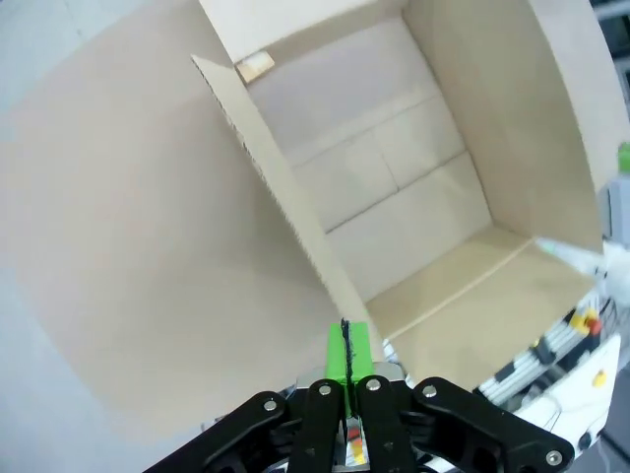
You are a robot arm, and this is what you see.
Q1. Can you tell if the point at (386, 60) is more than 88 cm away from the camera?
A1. No

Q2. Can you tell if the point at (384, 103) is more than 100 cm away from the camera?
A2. No

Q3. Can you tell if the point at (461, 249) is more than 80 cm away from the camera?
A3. No

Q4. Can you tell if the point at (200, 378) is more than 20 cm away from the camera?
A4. Yes

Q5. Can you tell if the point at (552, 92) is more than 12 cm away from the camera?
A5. Yes

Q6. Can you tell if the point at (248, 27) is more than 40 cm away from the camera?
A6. No

